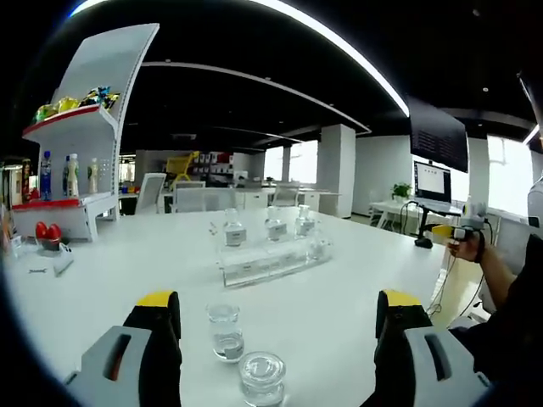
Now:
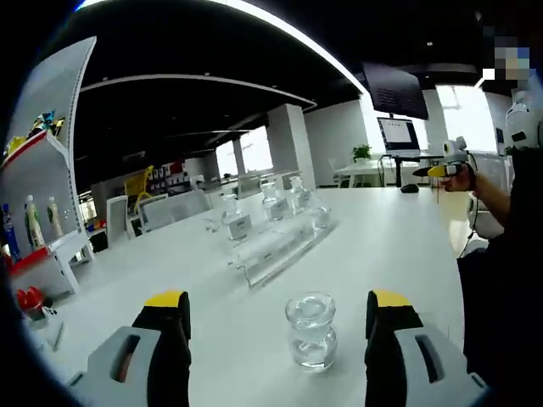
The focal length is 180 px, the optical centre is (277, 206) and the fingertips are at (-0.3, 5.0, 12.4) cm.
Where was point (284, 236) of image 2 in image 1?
[270, 256]
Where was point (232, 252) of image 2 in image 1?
[219, 255]
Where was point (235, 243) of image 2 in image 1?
[226, 249]
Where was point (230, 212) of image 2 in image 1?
[232, 223]
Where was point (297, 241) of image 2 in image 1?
[281, 264]
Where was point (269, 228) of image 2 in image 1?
[262, 245]
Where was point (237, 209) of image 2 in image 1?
[238, 222]
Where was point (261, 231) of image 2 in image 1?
[254, 246]
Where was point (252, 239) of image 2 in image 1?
[243, 250]
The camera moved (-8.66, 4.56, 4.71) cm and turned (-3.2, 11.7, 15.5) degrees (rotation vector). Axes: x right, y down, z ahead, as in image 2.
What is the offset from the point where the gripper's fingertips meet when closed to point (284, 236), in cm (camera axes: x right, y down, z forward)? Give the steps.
In image 1: (270, 256)
Lens distortion: small
Without the rotation = (270, 256) rotated by (3.2, -11.7, -15.5) degrees = (246, 251)
Parallax in x = 246 − 284 = -38 px
Pixels from centre = 246 − 277 = -31 px
Depth = (focal length × move right − pixels from centre × move ahead) ÷ parallax = (180 × (-8.66) − (-31) × 4.71) ÷ (-38) = (-1558.8 − (-146.01)) ÷ (-38) = -1412.79 ÷ (-38) = 37.2 cm
Right of the camera ≈ 1.6 cm
Down from the camera ≈ 6.1 cm
Offset = (right, down, depth) − fingertips = (1.6, 6.1, 37.2) − (-0.3, 5.0, 12.4) = (1.9, 1.1, 24.8) cm
Between the fingers? no
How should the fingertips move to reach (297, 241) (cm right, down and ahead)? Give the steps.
In image 1: (281, 264)
Lens distortion: small
Without the rotation = (281, 264) rotated by (3.2, -11.7, -15.5) degrees = (259, 255)
Parallax in x = 259 − 297 = -38 px
Pixels from centre = 259 − 277 = -18 px
Depth = (focal length × move right − pixels from centre × move ahead) ÷ parallax = (180 × (-8.66) − (-18) × 4.71) ÷ (-38) = (-1558.8 − (-84.78)) ÷ (-38) = -1474.02 ÷ (-38) = 38.8 cm
Right of the camera = (x − centre x) × depth ÷ focal length = (297 − 277) × 38.8 ÷ 180 = 4.3 cm
Down from the camera = (y − centre y) × depth ÷ focal length = (241 − 206) × 38.8 ÷ 180 = 7.5 cm
Offset = (right, down, depth) − fingertips = (4.3, 7.5, 38.8) − (-0.3, 5.0, 12.4) = (4.6, 2.5, 26.4) cm
Between the fingers? no
